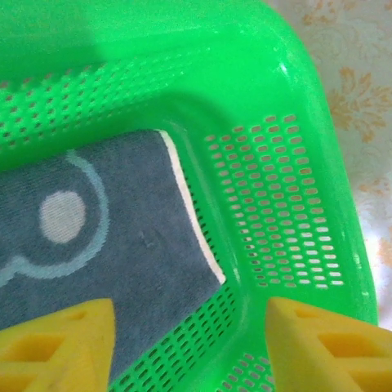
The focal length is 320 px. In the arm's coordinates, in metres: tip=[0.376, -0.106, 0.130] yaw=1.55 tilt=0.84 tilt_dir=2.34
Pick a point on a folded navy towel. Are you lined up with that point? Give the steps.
Folded navy towel: at (48, 237)
Spot straight below the gripper: (75, 272)
Gap right in the image ≈ -0.015 m
Gap up in the image ≈ 0.020 m
Image right, in the arm's axes = (cos(yaw), sin(yaw)) = (cos(1.55), sin(1.55)) = (0.021, 1.000)
Image up, in the arm's axes = (-sin(yaw), cos(yaw)) = (-1.000, 0.021)
Move = gap right × image right + gap up × image up = -0.015 × (0.021, 1.000) + 0.020 × (-1.000, 0.021) = (-0.020, -0.015) m
New position = tip + move = (0.376, -0.106) + (-0.020, -0.015) = (0.356, -0.121) m
Length of the move = √((-0.020)² + (-0.015)²) = 0.025 m
Lined up (within 0.02 m)? 0.025 ≥ 0.02, so no
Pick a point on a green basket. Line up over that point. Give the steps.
Green basket: at (284, 212)
Spot straight below the gripper: (75, 272)
Gap right in the image ≈ 0.128 m
Gap up in the image ≈ 0.035 m
Image right, in the arm's axes = (cos(yaw), sin(yaw)) = (cos(1.55), sin(1.55)) = (0.021, 1.000)
Image up, in the arm's axes = (-sin(yaw), cos(yaw)) = (-1.000, 0.021)
Move = gap right × image right + gap up × image up = 0.128 × (0.021, 1.000) + 0.035 × (-1.000, 0.021) = (-0.032, 0.129) m
New position = tip + move = (0.376, -0.106) + (-0.032, 0.129) = (0.344, 0.023) m
Length of the move = √((-0.032)² + 0.129²) = 0.133 m
Lined up before the move (within 0.02 m)? 0.133 ≥ 0.02, so no
